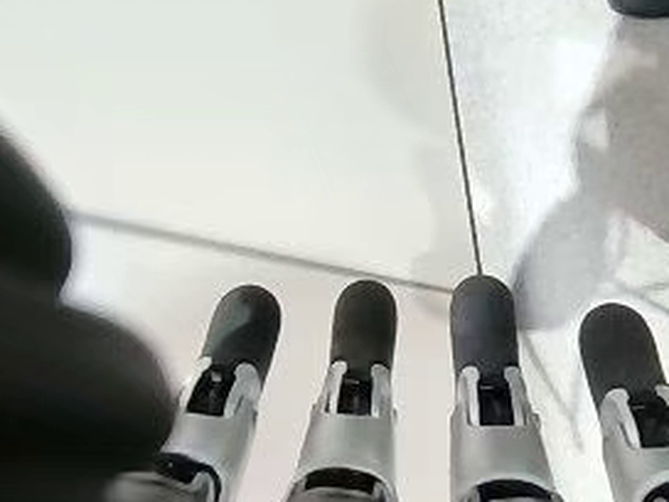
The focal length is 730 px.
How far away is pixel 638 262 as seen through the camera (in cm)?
50.5

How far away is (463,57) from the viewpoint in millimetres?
580

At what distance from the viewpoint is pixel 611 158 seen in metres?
0.523

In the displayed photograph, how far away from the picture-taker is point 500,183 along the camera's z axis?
0.554m

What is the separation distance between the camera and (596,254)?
0.517m

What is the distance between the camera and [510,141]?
1.822ft
